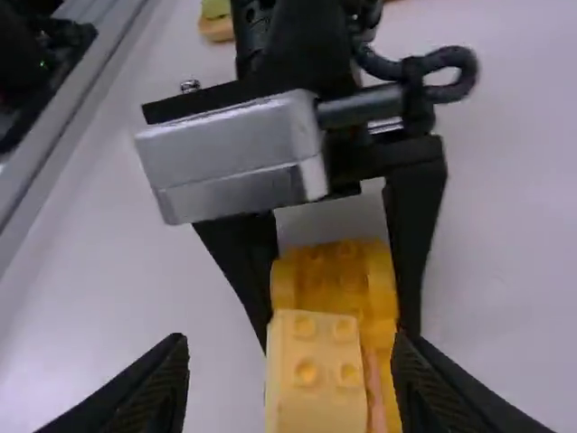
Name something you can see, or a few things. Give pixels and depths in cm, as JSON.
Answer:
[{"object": "pale block", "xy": [316, 371], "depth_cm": 12.2}]

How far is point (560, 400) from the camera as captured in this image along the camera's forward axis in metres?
0.137

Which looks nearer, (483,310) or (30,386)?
(483,310)

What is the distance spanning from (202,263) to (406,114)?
0.169 metres

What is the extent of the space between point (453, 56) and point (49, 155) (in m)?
0.341

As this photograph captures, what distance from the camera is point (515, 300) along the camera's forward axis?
163mm

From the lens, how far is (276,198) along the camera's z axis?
0.255ft

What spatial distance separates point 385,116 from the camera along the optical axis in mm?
82

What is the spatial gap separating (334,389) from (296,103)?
9.5 cm

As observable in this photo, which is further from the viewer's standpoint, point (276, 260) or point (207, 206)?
point (276, 260)

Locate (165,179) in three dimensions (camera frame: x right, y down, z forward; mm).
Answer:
(-28, -8, 80)

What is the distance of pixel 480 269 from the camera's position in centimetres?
17.6

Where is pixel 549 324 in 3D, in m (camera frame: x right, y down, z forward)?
(0.115, 0.048, 0.154)

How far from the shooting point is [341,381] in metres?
0.121

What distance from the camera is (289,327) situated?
132 mm

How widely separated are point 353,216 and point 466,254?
0.065m

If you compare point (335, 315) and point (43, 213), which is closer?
point (335, 315)

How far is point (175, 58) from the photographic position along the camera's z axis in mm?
408
